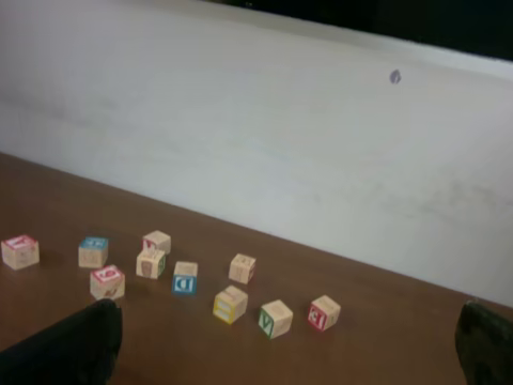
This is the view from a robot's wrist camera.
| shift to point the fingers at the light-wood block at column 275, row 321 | Left by 1.7 centimetres / down by 24.5 centimetres |
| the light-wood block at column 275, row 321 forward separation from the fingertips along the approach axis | 24.3 centimetres |
